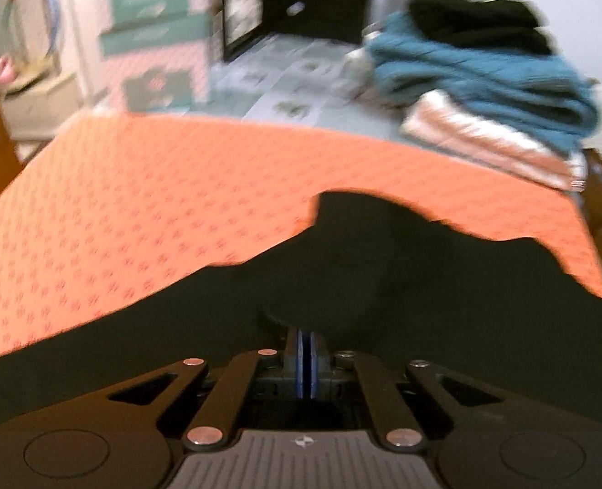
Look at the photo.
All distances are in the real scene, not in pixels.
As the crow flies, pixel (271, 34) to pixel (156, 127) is 548 mm.
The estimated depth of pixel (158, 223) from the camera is 311 mm.
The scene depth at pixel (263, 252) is 283 mm.
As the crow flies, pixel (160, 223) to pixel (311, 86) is 378 mm.
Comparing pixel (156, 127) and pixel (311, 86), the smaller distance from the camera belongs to pixel (156, 127).
